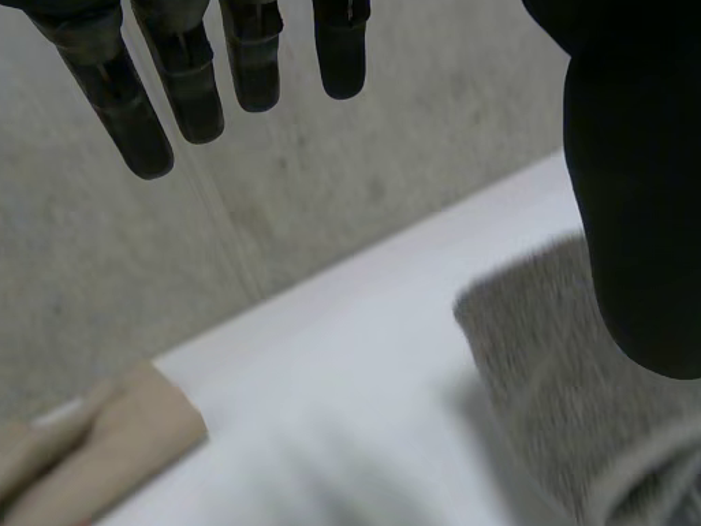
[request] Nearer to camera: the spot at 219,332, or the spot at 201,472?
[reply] the spot at 201,472
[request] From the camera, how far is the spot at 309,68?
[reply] approx. 68.9 cm
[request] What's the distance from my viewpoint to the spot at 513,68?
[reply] approx. 82.9 cm
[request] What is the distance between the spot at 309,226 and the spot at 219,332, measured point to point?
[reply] approx. 18.2 cm
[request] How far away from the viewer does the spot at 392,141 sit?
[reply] approx. 75.0 cm
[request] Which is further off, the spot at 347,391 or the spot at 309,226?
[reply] the spot at 309,226
